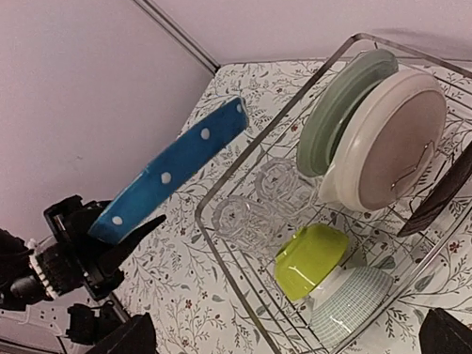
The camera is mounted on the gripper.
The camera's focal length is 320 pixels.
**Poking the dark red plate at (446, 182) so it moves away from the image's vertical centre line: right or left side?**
left

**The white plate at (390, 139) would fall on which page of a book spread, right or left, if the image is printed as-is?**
right

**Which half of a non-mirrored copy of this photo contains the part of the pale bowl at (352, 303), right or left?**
right

